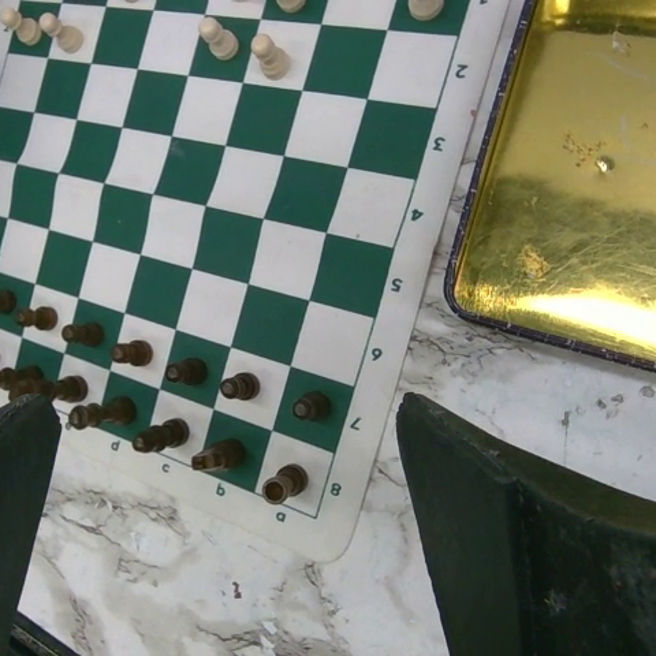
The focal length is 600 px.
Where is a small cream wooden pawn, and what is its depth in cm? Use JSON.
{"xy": [272, 58], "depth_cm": 32.2}
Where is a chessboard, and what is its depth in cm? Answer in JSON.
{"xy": [196, 215], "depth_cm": 34.9}
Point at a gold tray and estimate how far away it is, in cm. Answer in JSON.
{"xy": [638, 252], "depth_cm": 26.1}
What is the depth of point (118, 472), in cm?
36.7
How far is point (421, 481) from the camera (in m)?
0.131
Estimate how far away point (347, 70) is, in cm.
31.7
